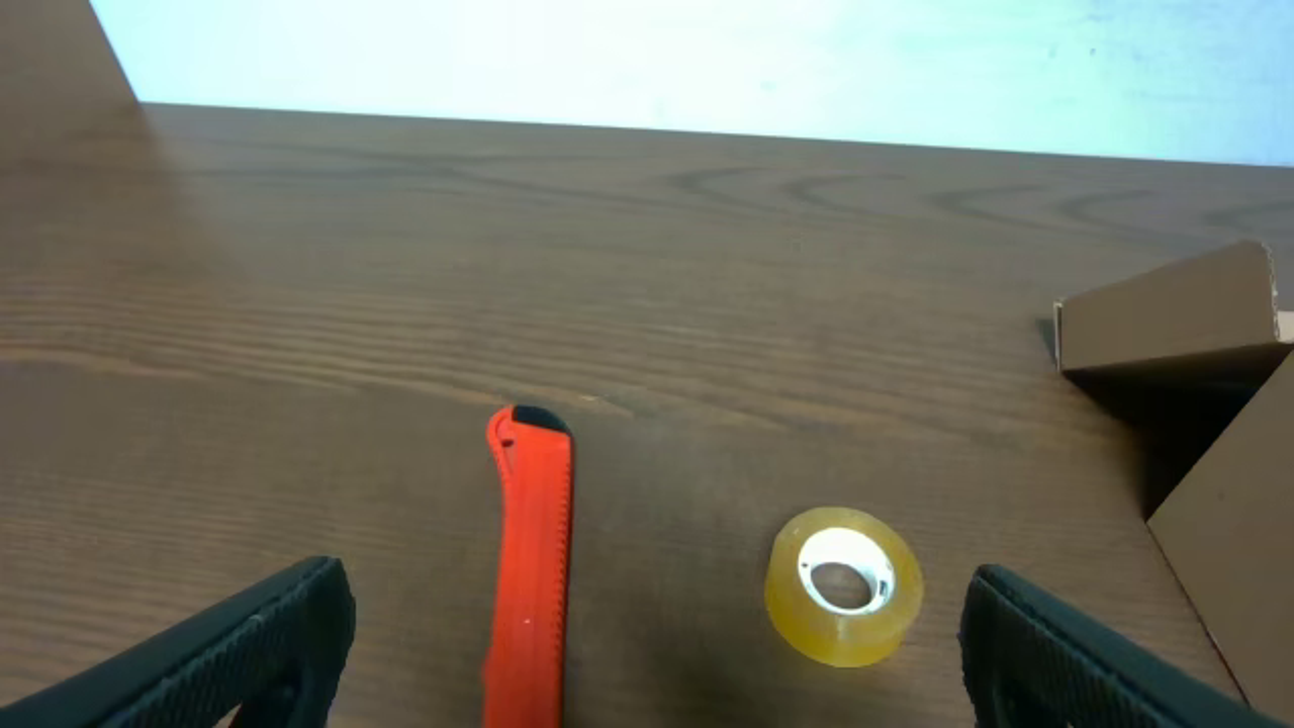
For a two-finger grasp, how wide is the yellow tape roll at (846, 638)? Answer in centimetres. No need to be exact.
5 centimetres

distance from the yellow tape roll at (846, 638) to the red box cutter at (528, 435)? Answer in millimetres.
148 millimetres

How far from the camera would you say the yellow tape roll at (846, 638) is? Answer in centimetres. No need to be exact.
22 centimetres

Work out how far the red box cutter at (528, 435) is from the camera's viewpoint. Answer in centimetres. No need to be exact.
28 centimetres

